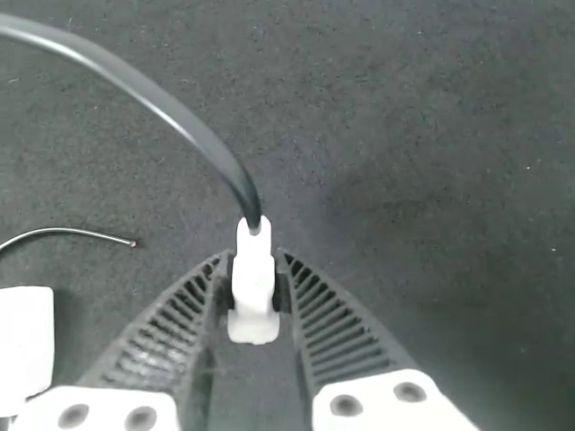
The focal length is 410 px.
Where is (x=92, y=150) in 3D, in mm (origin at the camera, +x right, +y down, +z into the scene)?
(-104, -32, 223)

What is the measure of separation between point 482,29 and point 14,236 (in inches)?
10.42

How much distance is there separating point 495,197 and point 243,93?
0.439 feet

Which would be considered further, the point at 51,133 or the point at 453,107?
the point at 51,133

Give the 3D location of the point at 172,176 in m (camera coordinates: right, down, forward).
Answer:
(-0.057, -0.017, 0.212)

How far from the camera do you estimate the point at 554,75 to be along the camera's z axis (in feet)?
0.639

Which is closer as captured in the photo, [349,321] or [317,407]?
[317,407]

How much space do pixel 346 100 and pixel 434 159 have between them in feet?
0.173

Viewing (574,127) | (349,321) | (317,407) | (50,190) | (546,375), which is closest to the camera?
(317,407)

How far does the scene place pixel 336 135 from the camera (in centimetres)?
20.4

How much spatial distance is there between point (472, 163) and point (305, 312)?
13.0 cm

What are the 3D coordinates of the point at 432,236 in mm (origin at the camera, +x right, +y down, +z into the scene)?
(68, 12, 185)

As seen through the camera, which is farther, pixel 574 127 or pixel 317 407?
pixel 574 127

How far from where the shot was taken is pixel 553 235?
178 mm

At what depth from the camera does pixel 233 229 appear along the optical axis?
200 mm

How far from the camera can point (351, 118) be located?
205mm

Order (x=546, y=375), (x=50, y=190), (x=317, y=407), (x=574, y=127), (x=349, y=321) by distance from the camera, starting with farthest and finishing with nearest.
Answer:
(x=50, y=190) → (x=574, y=127) → (x=546, y=375) → (x=349, y=321) → (x=317, y=407)

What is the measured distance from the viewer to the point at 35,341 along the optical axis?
18.4cm

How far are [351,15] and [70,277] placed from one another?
0.656 feet

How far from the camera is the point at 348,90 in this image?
21.0cm

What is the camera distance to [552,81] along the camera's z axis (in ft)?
0.637

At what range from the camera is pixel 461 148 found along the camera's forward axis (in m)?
0.193

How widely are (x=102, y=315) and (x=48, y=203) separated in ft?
0.229
